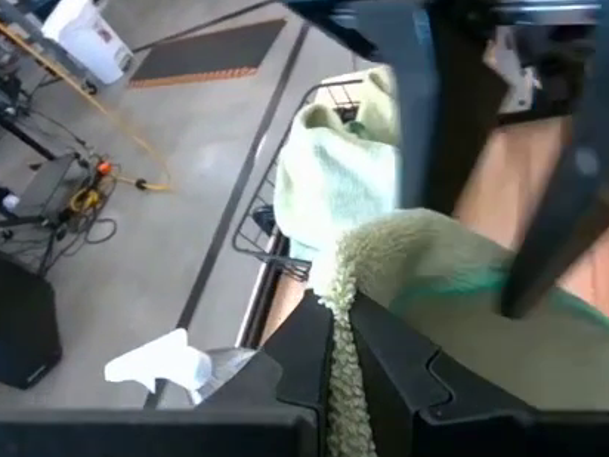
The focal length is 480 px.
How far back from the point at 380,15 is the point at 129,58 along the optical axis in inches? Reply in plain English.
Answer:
148.0 inches.
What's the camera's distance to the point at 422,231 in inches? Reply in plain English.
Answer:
4.7 inches or so.
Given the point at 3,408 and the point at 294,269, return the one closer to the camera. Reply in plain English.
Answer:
The nearer one is the point at 294,269.
